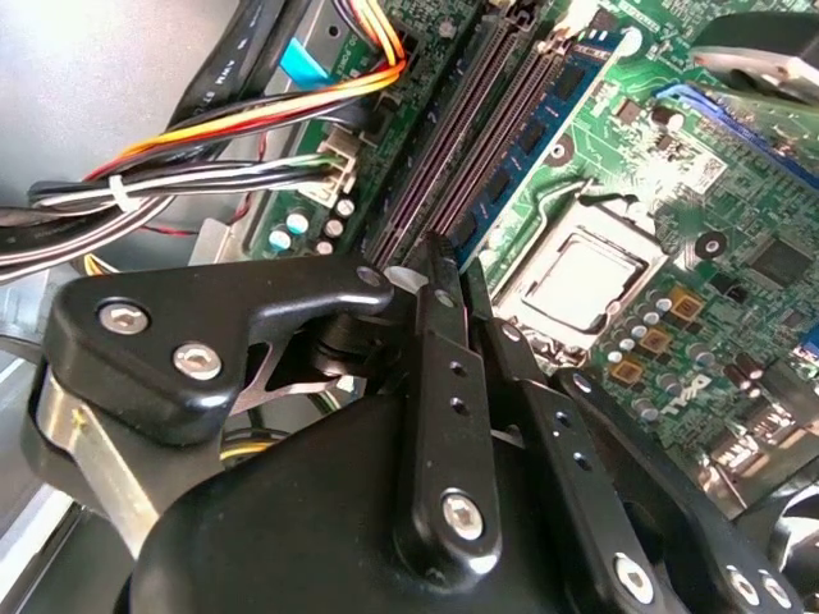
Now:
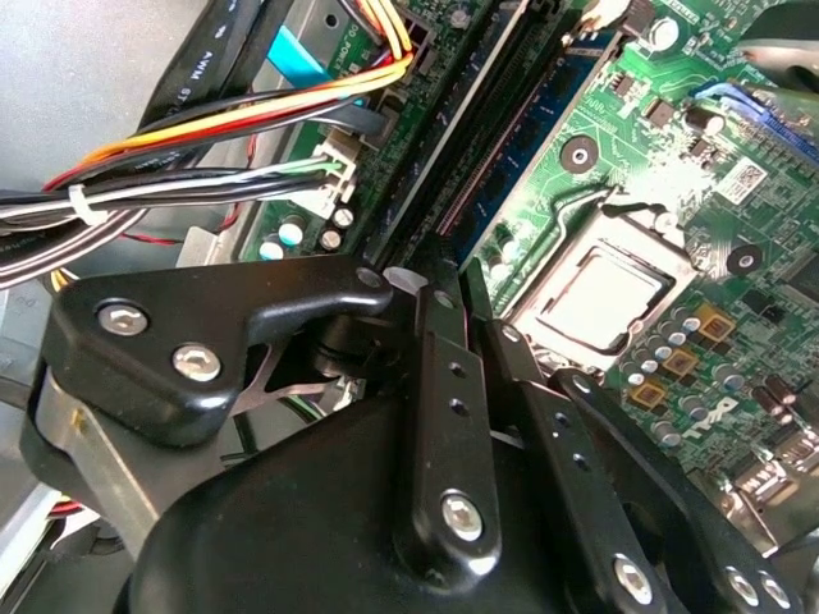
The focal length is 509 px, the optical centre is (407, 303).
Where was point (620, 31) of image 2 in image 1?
[588, 39]
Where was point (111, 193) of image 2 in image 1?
[144, 182]
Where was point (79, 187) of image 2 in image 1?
[118, 177]
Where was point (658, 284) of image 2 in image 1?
[632, 268]
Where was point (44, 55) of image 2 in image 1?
[74, 64]
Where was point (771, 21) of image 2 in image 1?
[714, 31]
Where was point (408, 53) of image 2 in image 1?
[402, 59]
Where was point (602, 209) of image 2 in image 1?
[579, 198]
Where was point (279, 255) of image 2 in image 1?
[287, 243]
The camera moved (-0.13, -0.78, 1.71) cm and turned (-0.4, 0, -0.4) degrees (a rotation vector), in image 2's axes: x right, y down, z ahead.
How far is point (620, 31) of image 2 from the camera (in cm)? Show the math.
Match in image 1: (588, 39)
Lens distortion: small
Without the rotation = (588, 39) rotated by (0.4, 0, 0.4) degrees = (591, 36)
Shift in x = 591 - 620 = -29 px
Pixels from centre = 591 - 407 = 184 px
Depth = (focal length * move right - pixels from centre * move ahead) / shift = (509 * (-0.13) - 184 * 1.71) / (-29) = (-66.17 - 314.64) / (-29) = -380.81 / (-29) = 13.1 cm
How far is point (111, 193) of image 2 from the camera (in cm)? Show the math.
Match in image 1: (144, 182)
Lens distortion: small
Without the rotation = (144, 182) rotated by (0.4, 0, 0.4) degrees = (144, 176)
Shift in x = 144 - 111 = 33 px
Pixels from centre = 144 - 407 = -263 px
Depth = (focal length * move right - pixels from centre * move ahead) / shift = (509 * (-0.13) - (-263) * 1.71) / 33 = (-66.17 - (-449.73)) / 33 = 383.56 / 33 = 11.6 cm
